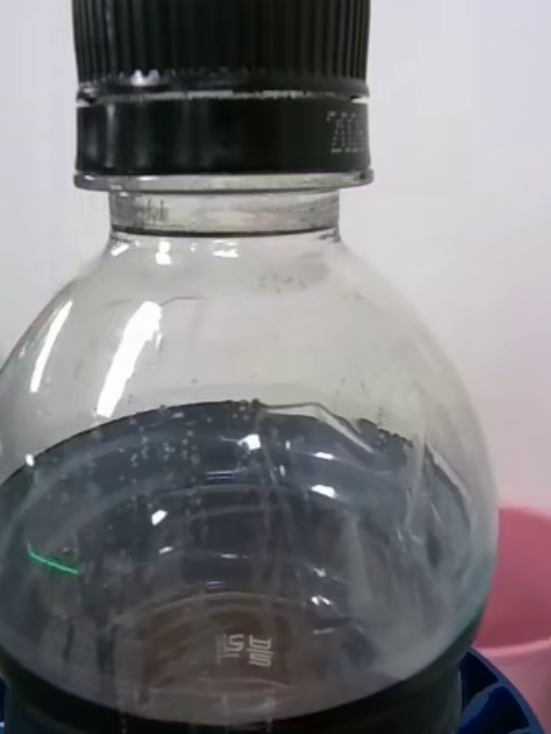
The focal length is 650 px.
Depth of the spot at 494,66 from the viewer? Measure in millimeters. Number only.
381
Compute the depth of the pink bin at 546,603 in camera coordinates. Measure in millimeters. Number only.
418
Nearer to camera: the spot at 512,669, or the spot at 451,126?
spot at 512,669
